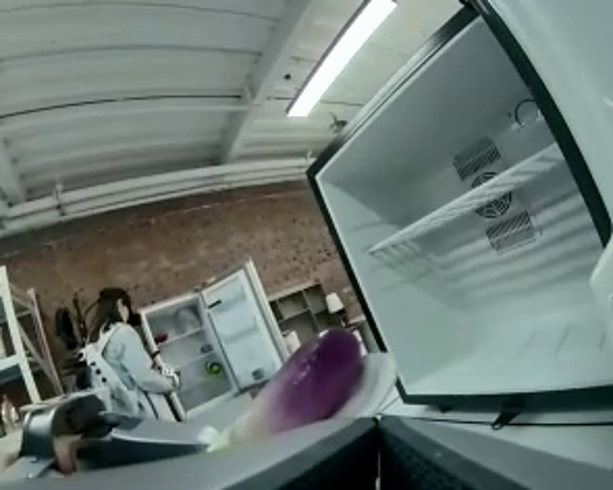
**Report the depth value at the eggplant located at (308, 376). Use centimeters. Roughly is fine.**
It's roughly 19 cm from the lens.

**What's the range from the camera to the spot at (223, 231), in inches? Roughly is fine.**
It's about 128 in away.

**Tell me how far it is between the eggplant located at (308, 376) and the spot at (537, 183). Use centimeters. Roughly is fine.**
My estimate is 47 cm.

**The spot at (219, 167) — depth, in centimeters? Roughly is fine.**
That's 303 cm.

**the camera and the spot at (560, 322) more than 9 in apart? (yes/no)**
Yes

